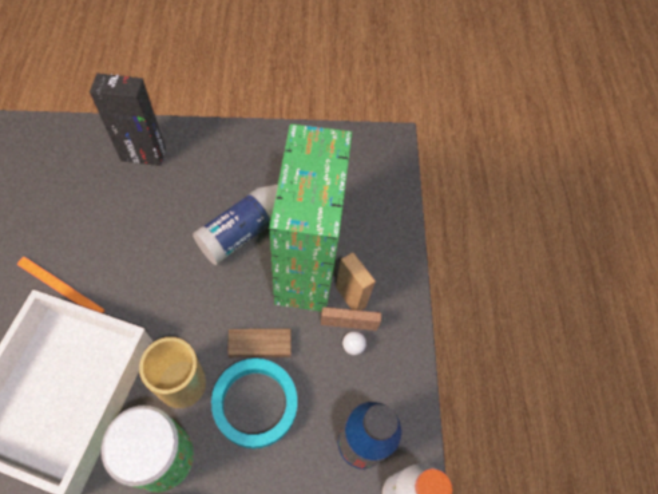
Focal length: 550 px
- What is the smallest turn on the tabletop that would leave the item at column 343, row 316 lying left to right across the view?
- 4°
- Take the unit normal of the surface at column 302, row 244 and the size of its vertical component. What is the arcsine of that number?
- 0°
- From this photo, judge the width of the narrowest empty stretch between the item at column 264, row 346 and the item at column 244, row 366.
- 0.8 centimetres
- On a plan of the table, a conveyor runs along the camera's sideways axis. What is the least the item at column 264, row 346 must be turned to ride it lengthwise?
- 2°
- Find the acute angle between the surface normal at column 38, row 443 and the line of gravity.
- 0°
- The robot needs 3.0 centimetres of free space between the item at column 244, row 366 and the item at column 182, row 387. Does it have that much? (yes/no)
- no
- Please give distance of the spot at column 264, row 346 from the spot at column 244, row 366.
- 3.7 centimetres
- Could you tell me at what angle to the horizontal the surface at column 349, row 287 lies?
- 90°
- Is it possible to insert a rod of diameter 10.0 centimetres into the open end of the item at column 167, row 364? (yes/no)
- no
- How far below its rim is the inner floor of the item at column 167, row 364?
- 8.4 centimetres
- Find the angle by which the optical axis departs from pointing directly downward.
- 27°
